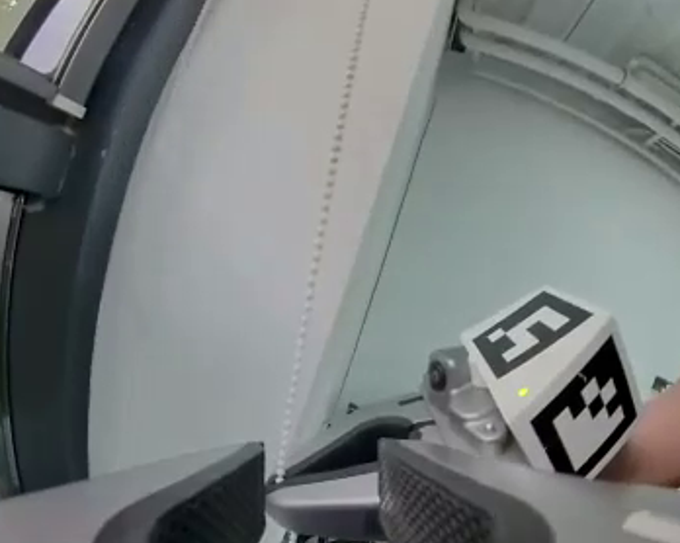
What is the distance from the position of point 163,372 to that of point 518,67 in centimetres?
242.0

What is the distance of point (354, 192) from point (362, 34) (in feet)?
0.461

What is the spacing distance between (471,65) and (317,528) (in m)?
2.408

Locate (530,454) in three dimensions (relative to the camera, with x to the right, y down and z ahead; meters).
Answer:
(0.071, 0.066, 0.086)

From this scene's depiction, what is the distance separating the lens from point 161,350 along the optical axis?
0.231 m

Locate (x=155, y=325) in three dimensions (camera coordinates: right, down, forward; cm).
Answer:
(-16.4, 4.6, 23.2)

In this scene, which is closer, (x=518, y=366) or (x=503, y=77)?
(x=518, y=366)

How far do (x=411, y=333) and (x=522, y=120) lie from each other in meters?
1.600

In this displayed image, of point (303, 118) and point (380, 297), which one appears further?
point (380, 297)

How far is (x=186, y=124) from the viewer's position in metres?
0.236

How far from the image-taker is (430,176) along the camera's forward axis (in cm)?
175.2

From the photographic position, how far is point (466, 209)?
5.637ft

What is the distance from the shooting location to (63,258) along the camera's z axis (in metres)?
0.213

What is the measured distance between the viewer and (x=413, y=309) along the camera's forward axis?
5.589ft

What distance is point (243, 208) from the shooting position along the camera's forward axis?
223 millimetres

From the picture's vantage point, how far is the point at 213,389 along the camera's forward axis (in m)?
0.220

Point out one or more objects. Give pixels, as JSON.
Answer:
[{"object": "chain", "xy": [321, 239]}]
